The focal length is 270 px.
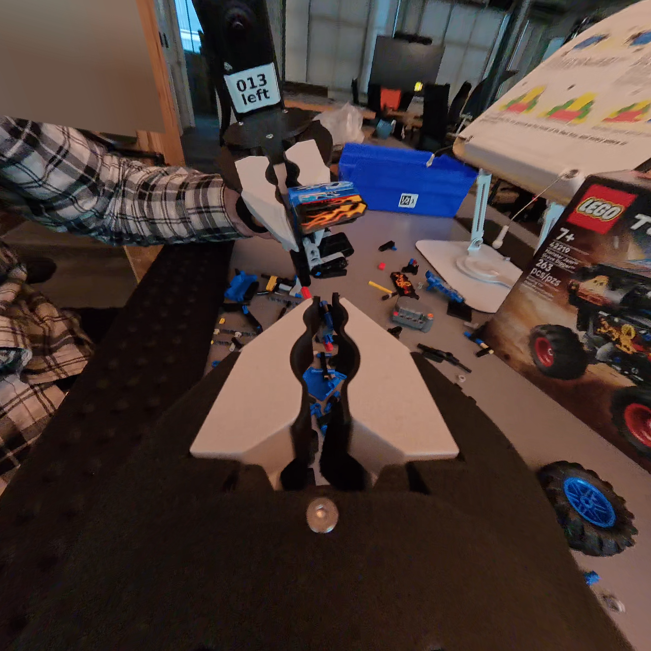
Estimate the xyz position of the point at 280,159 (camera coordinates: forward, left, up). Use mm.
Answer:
(225, 37, 137)

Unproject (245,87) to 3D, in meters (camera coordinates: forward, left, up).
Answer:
(0.216, 0.063, 0.188)

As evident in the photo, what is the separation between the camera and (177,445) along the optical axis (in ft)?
0.212

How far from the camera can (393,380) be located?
0.272 ft

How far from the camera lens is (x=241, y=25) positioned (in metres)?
0.181

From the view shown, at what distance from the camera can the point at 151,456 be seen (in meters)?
0.062

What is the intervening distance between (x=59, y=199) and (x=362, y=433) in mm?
437

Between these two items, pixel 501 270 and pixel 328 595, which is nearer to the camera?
pixel 328 595

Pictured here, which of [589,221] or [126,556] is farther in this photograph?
[589,221]

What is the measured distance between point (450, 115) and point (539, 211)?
2720 millimetres

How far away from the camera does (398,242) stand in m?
0.538

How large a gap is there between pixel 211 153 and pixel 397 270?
4279 millimetres

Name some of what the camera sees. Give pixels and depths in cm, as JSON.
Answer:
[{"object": "white board", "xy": [563, 102], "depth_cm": 35.3}, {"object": "grey table", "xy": [493, 394], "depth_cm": 28.2}]

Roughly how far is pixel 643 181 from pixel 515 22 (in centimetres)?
108.2

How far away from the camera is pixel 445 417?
2.84 inches

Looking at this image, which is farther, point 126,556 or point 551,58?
point 551,58

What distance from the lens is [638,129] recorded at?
272 millimetres

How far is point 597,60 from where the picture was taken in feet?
1.157
